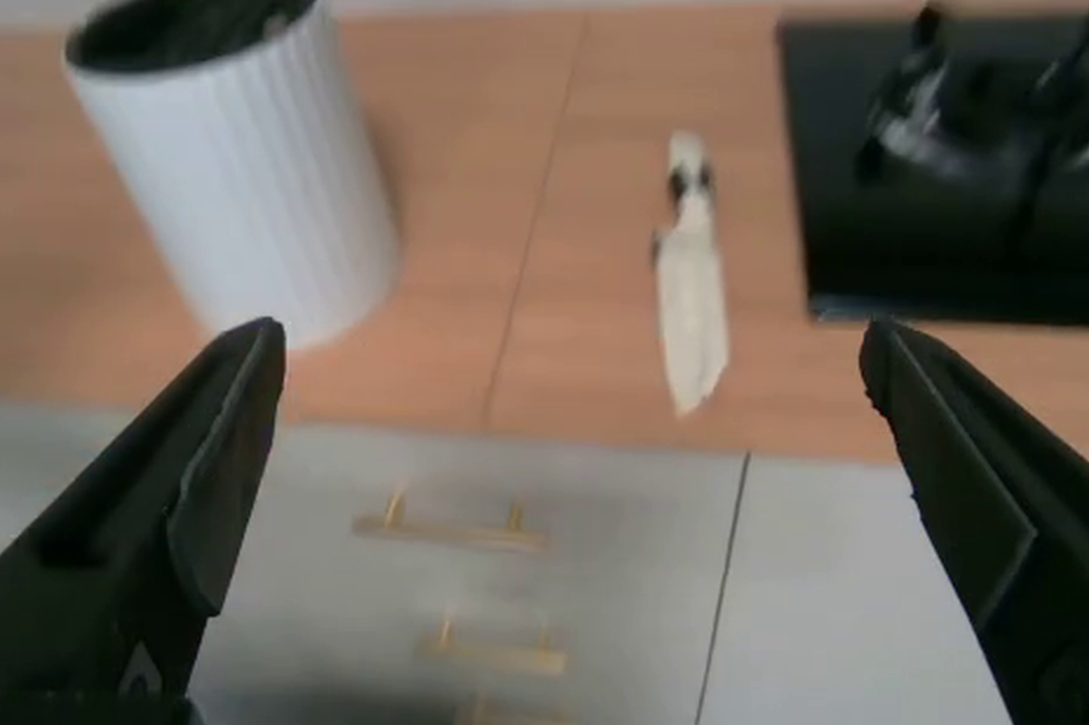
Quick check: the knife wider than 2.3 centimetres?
yep
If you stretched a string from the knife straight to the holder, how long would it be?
Around 28.3 centimetres, point to point.
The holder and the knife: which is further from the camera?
The knife.
